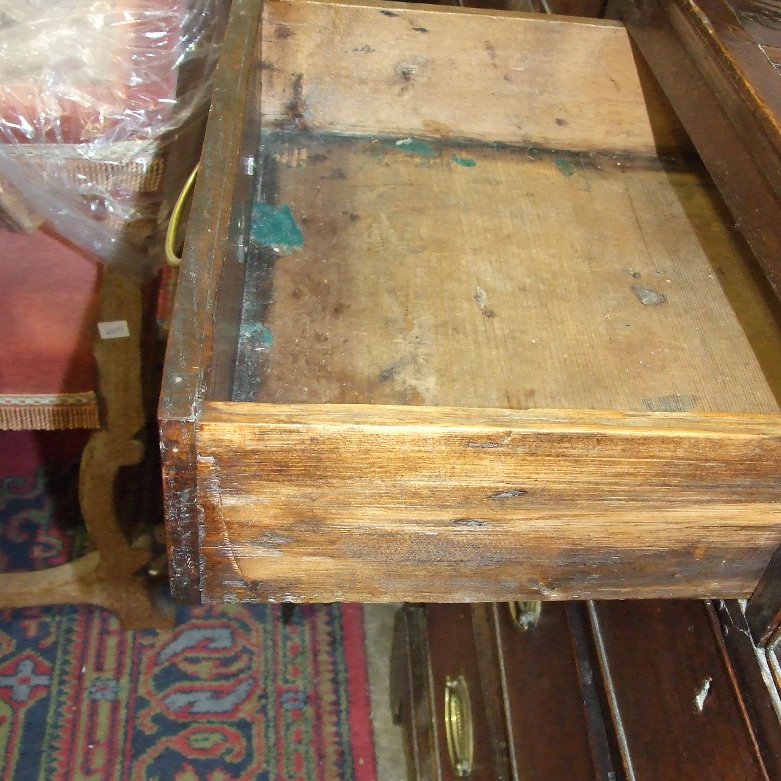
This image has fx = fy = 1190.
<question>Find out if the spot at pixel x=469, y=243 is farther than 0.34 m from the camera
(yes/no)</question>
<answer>yes</answer>
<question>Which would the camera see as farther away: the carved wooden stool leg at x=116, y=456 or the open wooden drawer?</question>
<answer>the carved wooden stool leg</answer>
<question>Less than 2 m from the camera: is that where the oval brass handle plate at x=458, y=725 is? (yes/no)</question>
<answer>yes</answer>
